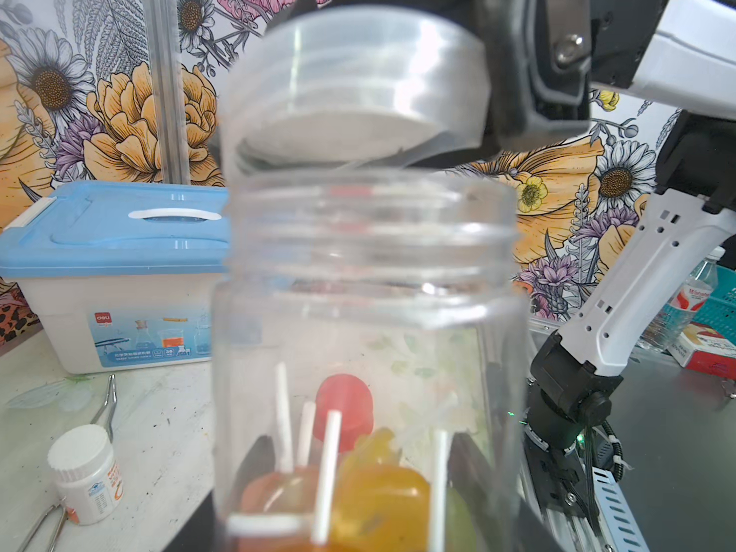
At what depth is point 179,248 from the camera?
0.410m

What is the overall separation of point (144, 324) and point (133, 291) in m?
0.051

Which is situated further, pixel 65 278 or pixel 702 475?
pixel 702 475

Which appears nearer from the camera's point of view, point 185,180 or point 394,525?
point 394,525

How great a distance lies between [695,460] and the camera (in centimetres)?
50.6

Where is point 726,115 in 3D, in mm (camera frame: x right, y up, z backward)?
(258, 108, -241)

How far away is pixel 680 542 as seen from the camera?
40.4 centimetres

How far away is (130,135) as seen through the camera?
63.1cm

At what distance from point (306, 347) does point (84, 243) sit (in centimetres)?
45.4

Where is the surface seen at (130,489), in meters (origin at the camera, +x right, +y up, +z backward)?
(-0.252, -0.211, -0.358)

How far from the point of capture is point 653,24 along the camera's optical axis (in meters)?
0.185

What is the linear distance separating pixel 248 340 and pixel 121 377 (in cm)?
52.2

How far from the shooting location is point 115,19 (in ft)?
1.807

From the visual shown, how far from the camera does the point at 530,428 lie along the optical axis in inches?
18.47

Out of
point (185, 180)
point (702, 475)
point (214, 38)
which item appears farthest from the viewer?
point (185, 180)

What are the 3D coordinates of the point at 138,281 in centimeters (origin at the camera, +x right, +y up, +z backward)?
(-27.5, -0.6, -39.9)

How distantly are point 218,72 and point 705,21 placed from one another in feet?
2.344

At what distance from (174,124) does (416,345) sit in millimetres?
817

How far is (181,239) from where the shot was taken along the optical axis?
0.429 meters

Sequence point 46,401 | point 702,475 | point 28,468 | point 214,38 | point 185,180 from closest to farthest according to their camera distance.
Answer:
point 28,468 < point 46,401 < point 702,475 < point 214,38 < point 185,180

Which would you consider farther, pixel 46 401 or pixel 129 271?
pixel 46 401

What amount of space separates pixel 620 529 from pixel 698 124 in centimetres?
41.6

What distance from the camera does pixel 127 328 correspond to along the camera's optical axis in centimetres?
43.0
